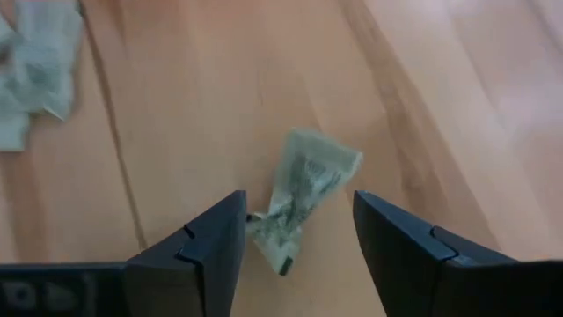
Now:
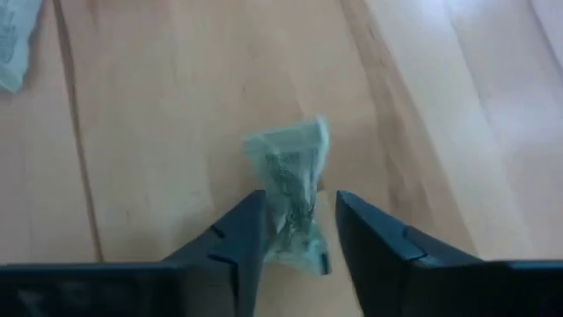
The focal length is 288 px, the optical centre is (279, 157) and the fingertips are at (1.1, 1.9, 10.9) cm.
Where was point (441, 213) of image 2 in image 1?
[455, 199]
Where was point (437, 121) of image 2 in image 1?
[445, 114]
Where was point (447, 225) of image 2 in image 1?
[462, 211]
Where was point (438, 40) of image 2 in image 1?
[439, 38]
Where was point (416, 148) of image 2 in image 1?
[426, 140]
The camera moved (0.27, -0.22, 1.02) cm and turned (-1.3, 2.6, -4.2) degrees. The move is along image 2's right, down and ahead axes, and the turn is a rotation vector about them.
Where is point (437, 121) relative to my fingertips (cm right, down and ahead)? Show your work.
In image 1: (445, 114)
Lens distortion: small
Without the rotation = (445, 114) rotated by (1.3, -2.6, 4.2) degrees = (431, 120)
Shift in x = 431 - 437 = -6 px, too small to triangulate
Depth ≈ 13.2 cm
Right of the camera = (x - centre x) · depth / focal length = (437 - 279) · 13.2 / 288 = 7.2 cm
Down from the camera = (y - centre y) · depth / focal length = (121 - 157) · 13.2 / 288 = -1.6 cm
From the fingertips = (right, down, depth) - fingertips = (7.2, -1.6, 13.2) - (1.1, 1.9, 10.9) = (6.1, -3.5, 2.3) cm
Would closing now pinch that exact spot? no
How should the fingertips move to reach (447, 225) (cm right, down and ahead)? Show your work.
In image 1: (462, 211)
Lens distortion: small
Without the rotation = (462, 211) rotated by (1.3, -2.6, 4.2) degrees = (439, 215)
Shift in y = 215 - 225 = -10 px
Pixels from centre = 215 - 157 = 58 px
Depth = (focal length · move down - pixels from centre · move ahead) / shift = (288 · (-0.22) - 58 · 1.02) / (-10) = (-63.36 - 59.16) / (-10) = -122.52 / (-10) = 12.3 cm
Right of the camera ≈ 7.3 cm
Down from the camera ≈ 3.0 cm
From the fingertips = (right, down, depth) - fingertips = (7.3, 3.0, 12.3) - (1.1, 1.9, 10.9) = (6.2, 1.1, 1.4) cm
Would closing now pinch that exact spot? no
